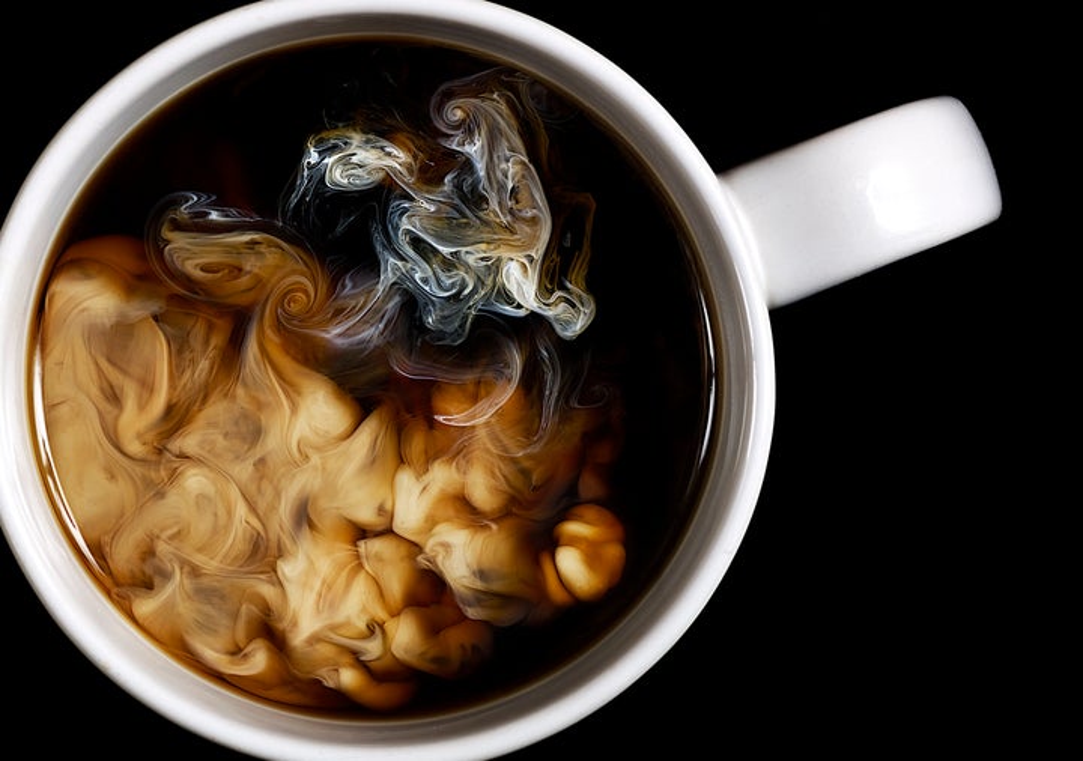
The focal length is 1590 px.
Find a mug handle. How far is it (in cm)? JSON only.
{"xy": [864, 196], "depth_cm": 17.9}
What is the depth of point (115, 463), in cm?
19.3
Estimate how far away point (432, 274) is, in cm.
19.5
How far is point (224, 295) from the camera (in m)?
0.193
